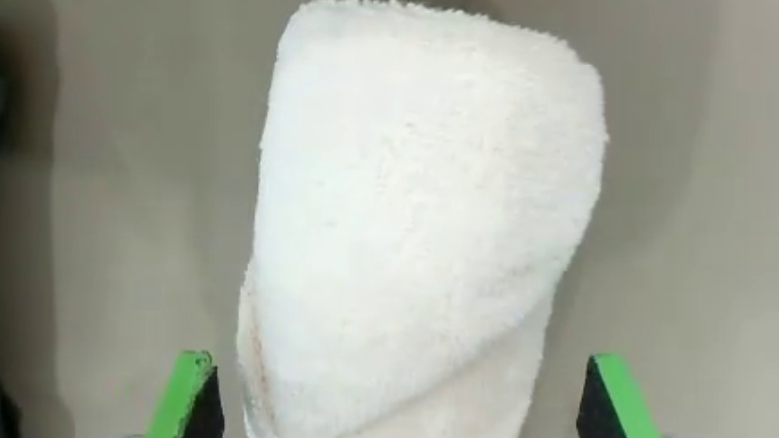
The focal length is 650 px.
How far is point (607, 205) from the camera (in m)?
0.185
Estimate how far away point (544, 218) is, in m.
0.120
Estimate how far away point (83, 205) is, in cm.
20.1
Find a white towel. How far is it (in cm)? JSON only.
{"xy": [433, 140], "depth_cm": 11.3}
